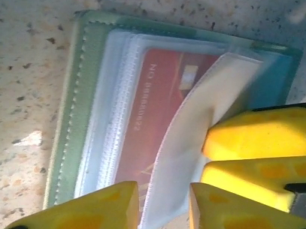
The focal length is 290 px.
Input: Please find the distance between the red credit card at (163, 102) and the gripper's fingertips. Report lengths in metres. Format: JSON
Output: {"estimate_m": 0.038}
